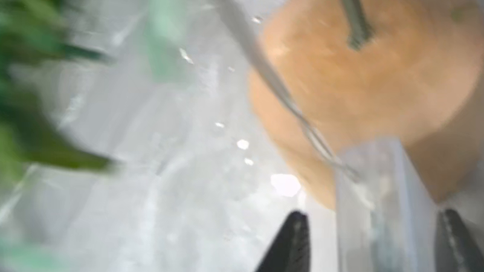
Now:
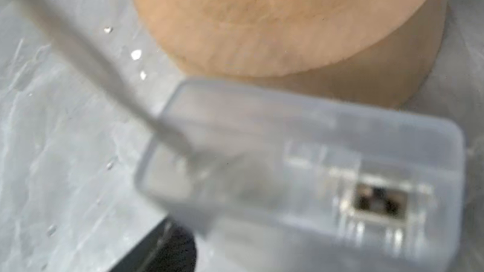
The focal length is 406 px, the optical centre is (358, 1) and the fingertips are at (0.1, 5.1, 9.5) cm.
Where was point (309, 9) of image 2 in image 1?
[378, 108]
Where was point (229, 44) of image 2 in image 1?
[322, 137]
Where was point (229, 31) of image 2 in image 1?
[321, 127]
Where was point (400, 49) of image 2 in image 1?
[451, 139]
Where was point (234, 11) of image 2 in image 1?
[324, 112]
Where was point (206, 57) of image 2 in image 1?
[306, 147]
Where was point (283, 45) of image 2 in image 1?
[361, 137]
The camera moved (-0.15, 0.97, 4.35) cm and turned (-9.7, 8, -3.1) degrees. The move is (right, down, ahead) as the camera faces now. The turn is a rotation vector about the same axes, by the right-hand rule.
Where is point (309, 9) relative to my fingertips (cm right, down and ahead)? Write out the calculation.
In image 1: (378, 108)
Lens distortion: small, but non-square pixels can throw off triangulation
Depth ≈ 11.9 cm
Right of the camera = (x − centre x) × depth ÷ focal length = (309 − 358) × 11.9 ÷ 406 = -1.4 cm
Down from the camera = (y − centre y) × depth ÷ focal length = (9 − 1) × 11.9 ÷ 406 = 0.2 cm
From the fingertips = (right, down, depth) − fingertips = (-1.4, 0.2, 11.9) − (0.1, 5.1, 9.5) = (-1.5, -4.9, 2.4) cm
Between the fingers? no
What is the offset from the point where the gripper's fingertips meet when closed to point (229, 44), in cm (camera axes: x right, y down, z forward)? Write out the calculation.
In image 1: (322, 137)
Lens distortion: small
Without the rotation = (322, 137) rotated by (9.7, -8, 3.1) degrees = (261, 63)
Shift in x = 261 − 229 = 32 px
Pixels from centre = 261 − 358 = -97 px
Depth = (focal length × move right − pixels from centre × move ahead) ÷ shift = (406 × (-0.15) − (-97) × 4.35) ÷ 32 = (-60.9 − (-421.95)) ÷ 32 = 361.05 ÷ 32 = 11.3 cm
Right of the camera = (x − centre x) × depth ÷ focal length = (229 − 358) × 11.3 ÷ 406 = -3.6 cm
Down from the camera = (y − centre y) × depth ÷ focal length = (44 − 1) × 11.3 ÷ 406 = 1.2 cm
From the fingertips = (right, down, depth) − fingertips = (-3.6, 1.2, 11.3) − (0.1, 5.1, 9.5) = (-3.7, -3.9, 1.8) cm
Between the fingers? no
